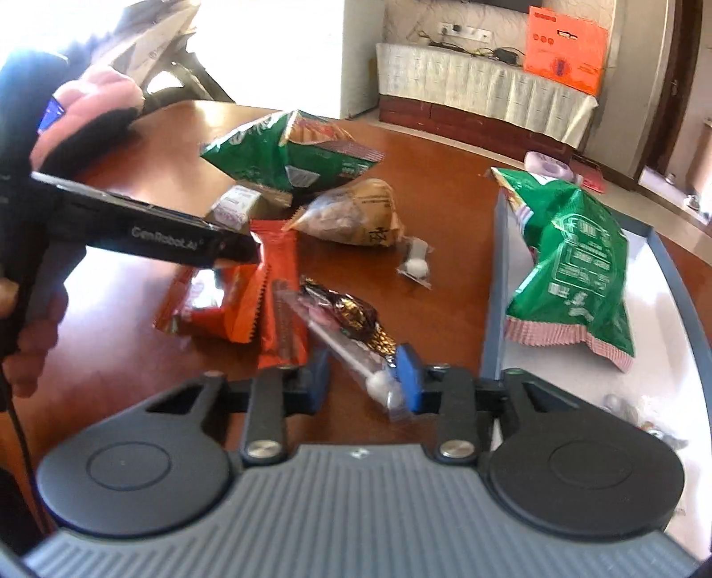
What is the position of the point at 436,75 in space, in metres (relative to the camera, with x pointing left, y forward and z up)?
(-0.407, 1.539, 1.104)

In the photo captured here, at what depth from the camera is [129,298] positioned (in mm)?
202

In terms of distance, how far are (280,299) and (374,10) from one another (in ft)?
7.02

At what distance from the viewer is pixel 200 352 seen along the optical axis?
0.18m

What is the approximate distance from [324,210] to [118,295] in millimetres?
174

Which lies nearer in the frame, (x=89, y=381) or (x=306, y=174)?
(x=89, y=381)

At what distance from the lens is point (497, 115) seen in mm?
1512

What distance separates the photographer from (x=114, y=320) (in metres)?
0.19

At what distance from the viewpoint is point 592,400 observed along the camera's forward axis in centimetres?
14.8

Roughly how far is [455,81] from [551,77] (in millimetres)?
532

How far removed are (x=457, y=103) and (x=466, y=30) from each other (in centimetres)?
62.5

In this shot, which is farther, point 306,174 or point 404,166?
point 404,166

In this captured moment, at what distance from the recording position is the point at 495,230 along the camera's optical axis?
10.08 inches

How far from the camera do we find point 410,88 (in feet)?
5.46

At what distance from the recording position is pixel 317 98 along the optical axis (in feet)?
5.71

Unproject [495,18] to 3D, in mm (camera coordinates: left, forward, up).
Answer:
(-821, 1449, 1597)

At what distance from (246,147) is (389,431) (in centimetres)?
23.6

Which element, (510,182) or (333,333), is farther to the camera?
(510,182)

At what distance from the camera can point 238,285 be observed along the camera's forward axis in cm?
18.2

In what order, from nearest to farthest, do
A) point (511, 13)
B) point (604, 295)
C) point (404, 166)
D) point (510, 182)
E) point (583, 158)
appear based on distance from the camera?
1. point (604, 295)
2. point (510, 182)
3. point (404, 166)
4. point (511, 13)
5. point (583, 158)

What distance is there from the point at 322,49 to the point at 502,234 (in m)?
1.83

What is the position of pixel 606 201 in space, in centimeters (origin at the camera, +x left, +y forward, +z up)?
(-131.9, 139.8, 40.9)

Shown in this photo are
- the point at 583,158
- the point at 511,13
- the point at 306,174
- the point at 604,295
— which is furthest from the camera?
the point at 583,158
